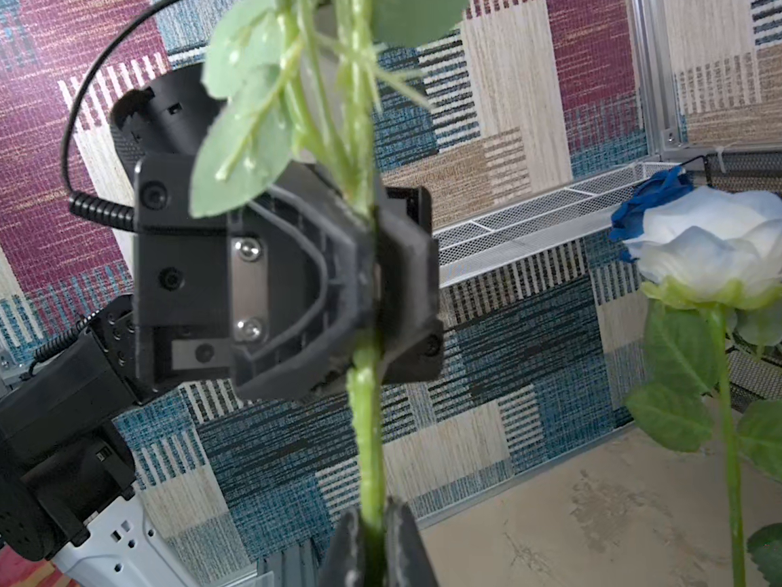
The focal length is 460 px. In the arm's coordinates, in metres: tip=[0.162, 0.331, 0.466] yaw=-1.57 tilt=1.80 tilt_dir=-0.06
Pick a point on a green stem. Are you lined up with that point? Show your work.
Green stem: at (371, 438)
Where the gripper would land, going straight down: (371, 538)
Error right in the image ≈ 0.005 m
Error up in the image ≈ -0.001 m
Image right, in the arm's axes = (cos(yaw), sin(yaw)) = (cos(-1.57), sin(-1.57)) = (0.001, -1.000)
Image up, in the arm's axes = (-sin(yaw), cos(yaw)) = (1.000, 0.001)
Move = error right × image right + error up × image up = 0.005 × (0.001, -1.000) + (-0.001) × (1.000, 0.001) = (-0.001, -0.005) m
Goal = tip + move = (0.162, 0.331) + (-0.001, -0.005) = (0.161, 0.326) m
Length of the move = √((-0.001)² + (-0.005)²) = 0.005 m
Lined up (within 0.02 m)? 0.005 < 0.02, so yes
